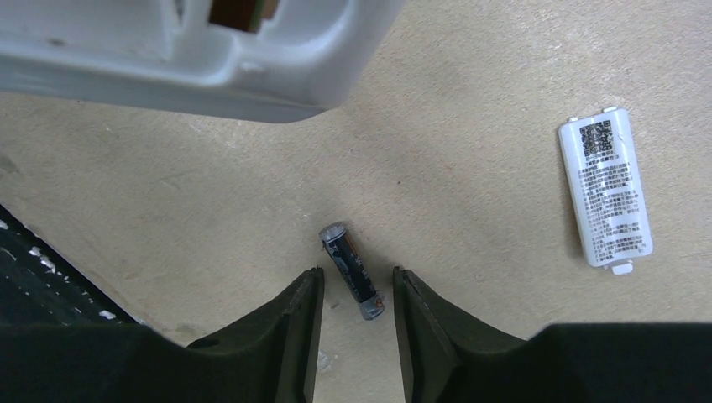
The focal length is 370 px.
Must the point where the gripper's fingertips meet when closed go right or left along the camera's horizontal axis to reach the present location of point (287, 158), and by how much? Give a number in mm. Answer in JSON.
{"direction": "left", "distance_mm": 27}

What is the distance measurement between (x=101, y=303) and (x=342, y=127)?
0.137m

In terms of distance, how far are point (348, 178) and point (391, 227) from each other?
26 millimetres

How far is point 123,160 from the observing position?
0.146 meters

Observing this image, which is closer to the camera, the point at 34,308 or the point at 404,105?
the point at 404,105

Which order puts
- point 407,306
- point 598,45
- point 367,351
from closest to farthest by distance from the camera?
point 407,306 < point 598,45 < point 367,351

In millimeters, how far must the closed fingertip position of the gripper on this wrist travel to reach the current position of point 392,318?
29

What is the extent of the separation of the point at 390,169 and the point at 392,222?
0.070 feet

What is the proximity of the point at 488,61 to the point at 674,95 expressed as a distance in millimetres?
67

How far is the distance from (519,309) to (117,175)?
177 millimetres

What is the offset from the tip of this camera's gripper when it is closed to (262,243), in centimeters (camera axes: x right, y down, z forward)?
(-4.0, -1.1, 0.4)

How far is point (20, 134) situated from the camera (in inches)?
5.73

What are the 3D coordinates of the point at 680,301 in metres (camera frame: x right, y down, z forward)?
(0.132, 0.039, 0.149)

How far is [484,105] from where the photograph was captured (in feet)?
0.434

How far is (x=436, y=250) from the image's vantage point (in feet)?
0.489

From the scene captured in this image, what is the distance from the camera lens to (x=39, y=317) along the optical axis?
0.546ft

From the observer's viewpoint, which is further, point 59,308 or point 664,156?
point 59,308

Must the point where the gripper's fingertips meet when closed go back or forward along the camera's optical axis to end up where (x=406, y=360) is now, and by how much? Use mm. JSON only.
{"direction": "back", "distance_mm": 45}

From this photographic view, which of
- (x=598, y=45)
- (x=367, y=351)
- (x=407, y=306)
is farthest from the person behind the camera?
(x=367, y=351)

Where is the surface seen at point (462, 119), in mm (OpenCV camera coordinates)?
(37, -32, 134)

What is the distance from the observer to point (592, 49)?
125 millimetres

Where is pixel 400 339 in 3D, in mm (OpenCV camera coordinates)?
(12, 42, 115)

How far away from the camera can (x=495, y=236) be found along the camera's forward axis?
146 mm

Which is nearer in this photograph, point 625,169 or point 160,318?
point 625,169

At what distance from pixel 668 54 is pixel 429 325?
5.00 inches

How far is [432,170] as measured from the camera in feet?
0.459

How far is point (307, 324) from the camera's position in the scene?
98 mm
